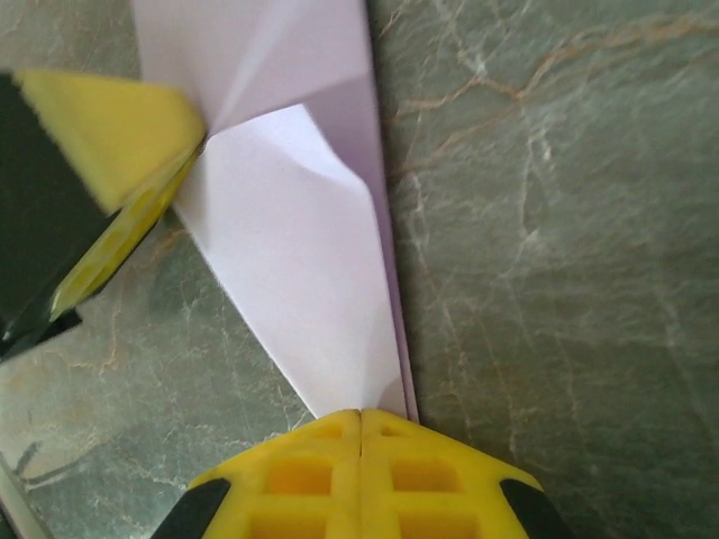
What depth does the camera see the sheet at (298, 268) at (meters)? Somewhere near 0.11 meters.
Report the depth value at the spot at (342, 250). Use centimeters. Roughly 10 centimeters.
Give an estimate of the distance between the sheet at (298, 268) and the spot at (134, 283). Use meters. Around 0.09 meters.
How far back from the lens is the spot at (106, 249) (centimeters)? The spot at (106, 249) sits about 11 centimeters away.
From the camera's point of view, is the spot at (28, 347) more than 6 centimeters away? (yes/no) Yes.
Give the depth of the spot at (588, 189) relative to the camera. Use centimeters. Around 7 centimeters.
